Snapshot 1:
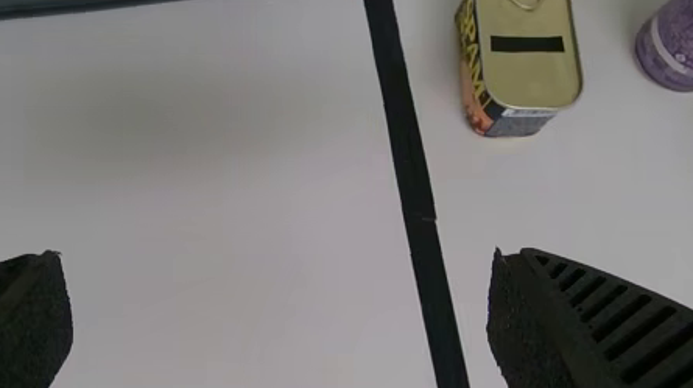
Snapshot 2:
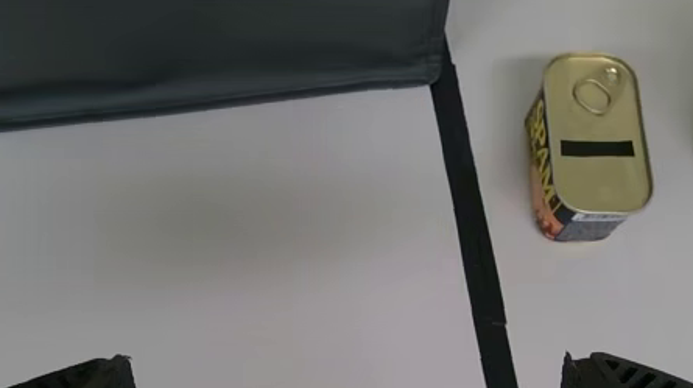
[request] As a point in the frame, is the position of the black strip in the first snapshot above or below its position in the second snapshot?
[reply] Above.
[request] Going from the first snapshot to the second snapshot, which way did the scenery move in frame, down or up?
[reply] Down.
